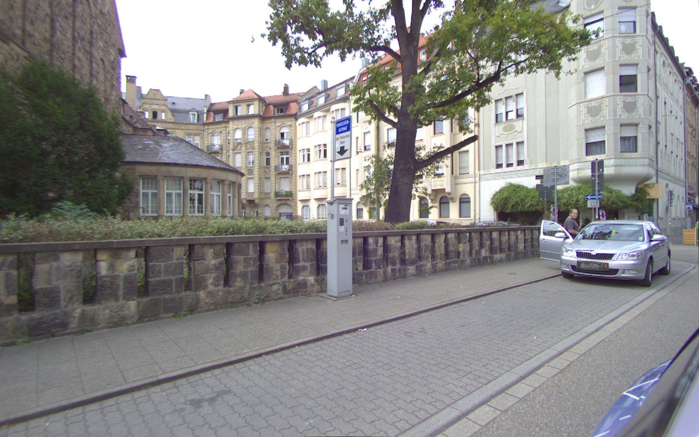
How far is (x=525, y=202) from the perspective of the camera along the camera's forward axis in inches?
1028

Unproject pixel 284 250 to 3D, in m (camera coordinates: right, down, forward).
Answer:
(-1.23, 0.70, 7.35)

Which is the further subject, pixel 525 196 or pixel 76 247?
pixel 525 196

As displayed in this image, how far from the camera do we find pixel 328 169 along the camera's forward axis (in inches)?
1818

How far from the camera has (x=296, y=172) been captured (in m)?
51.9

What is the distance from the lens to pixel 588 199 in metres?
23.1

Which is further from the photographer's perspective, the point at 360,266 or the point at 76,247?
the point at 360,266

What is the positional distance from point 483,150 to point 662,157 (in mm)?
12896

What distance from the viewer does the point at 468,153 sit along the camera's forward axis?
31.3 meters

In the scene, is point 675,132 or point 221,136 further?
point 221,136

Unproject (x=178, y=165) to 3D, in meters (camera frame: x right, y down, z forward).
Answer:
(-11.04, -3.10, 24.06)

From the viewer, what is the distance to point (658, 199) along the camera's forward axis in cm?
2696

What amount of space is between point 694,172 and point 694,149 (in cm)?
275

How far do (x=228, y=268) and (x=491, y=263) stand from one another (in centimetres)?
811

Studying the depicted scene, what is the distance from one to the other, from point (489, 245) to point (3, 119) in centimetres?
1313

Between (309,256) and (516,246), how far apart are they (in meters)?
8.32

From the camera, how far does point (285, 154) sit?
52.8 meters

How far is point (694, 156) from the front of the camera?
3846 cm

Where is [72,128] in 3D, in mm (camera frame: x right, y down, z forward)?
(-7356, -2235, 9748)

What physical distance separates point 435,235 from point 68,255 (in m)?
7.52

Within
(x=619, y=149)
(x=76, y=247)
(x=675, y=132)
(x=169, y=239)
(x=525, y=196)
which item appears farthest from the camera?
(x=675, y=132)

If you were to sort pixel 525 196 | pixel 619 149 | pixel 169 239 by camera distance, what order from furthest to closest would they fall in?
pixel 525 196 > pixel 619 149 > pixel 169 239

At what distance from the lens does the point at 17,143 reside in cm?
863
